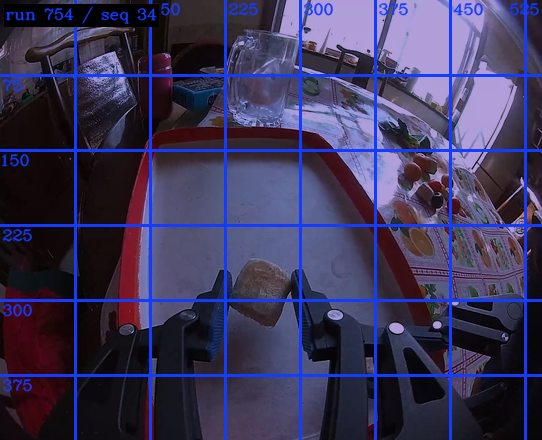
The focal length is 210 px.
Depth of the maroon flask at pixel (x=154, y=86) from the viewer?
About 285 millimeters
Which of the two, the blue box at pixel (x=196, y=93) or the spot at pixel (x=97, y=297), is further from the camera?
The blue box at pixel (x=196, y=93)
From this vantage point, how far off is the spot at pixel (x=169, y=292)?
About 129 millimeters
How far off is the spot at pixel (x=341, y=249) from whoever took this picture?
About 175 millimeters
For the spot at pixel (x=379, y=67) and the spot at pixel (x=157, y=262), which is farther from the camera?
The spot at pixel (x=379, y=67)
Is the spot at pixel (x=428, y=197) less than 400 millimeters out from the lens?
Yes
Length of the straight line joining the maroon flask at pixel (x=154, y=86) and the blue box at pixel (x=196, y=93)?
About 96 millimeters
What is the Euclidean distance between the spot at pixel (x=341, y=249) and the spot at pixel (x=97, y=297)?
About 226 millimeters
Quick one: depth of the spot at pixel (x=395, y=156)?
About 334 millimeters
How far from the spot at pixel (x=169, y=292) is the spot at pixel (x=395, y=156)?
About 428 millimeters
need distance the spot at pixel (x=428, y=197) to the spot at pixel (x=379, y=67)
About 1525 millimeters
